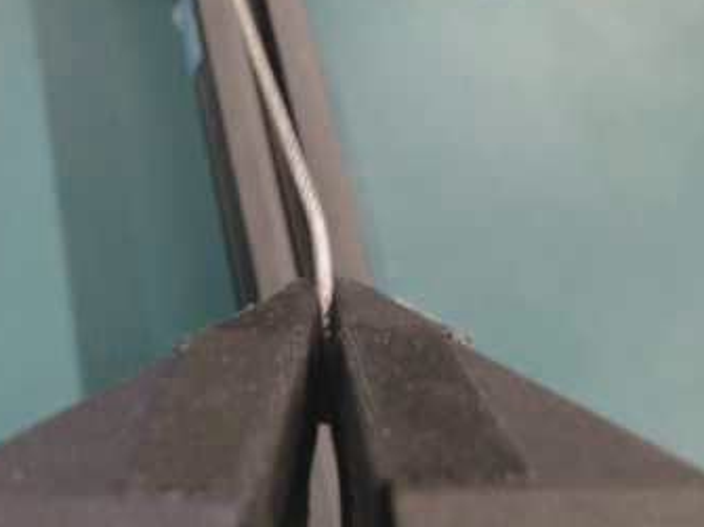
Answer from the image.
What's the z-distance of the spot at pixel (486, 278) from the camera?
267 mm.

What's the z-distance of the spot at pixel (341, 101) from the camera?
283 mm.

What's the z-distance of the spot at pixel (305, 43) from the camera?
243 mm.

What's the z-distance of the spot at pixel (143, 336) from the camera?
247 mm.

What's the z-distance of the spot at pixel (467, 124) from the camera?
286 mm.

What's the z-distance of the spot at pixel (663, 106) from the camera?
300 mm.

